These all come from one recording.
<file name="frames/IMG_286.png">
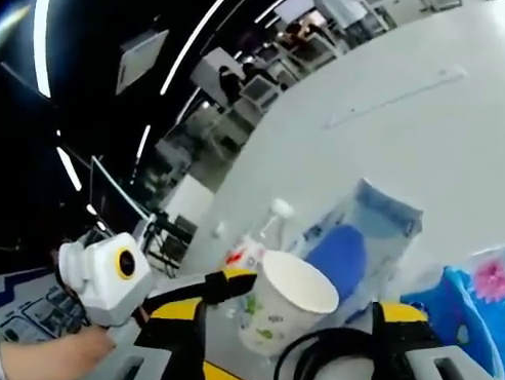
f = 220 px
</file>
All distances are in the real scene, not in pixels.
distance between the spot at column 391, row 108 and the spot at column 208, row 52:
533 cm
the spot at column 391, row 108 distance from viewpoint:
28 cm
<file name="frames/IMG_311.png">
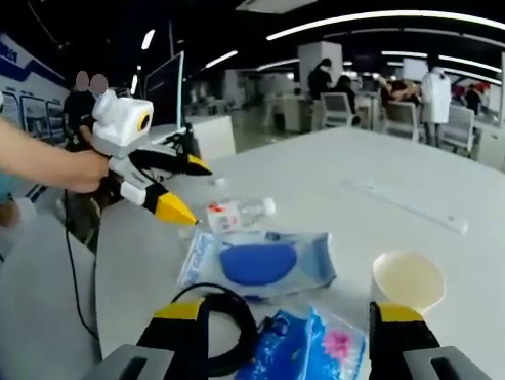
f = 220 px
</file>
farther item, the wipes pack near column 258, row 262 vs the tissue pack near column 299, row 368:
the wipes pack
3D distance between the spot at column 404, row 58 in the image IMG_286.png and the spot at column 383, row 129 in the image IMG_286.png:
28 cm
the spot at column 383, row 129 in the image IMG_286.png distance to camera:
27 cm
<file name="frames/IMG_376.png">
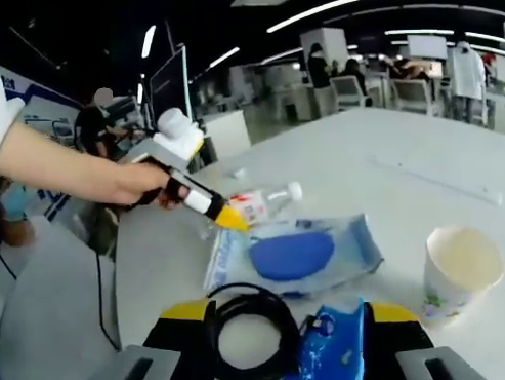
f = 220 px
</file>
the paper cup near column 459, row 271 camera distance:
9 cm
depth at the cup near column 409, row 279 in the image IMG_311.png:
14 cm
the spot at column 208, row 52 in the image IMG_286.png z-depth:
435 cm
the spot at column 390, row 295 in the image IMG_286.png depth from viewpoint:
14 cm
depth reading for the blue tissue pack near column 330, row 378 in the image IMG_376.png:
11 cm
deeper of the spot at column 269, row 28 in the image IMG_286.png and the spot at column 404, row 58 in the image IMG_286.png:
the spot at column 269, row 28 in the image IMG_286.png
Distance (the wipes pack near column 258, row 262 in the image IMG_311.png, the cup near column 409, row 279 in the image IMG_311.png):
20 cm
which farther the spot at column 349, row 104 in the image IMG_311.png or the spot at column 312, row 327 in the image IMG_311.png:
the spot at column 349, row 104 in the image IMG_311.png
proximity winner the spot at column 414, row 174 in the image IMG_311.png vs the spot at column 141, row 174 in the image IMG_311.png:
the spot at column 141, row 174 in the image IMG_311.png
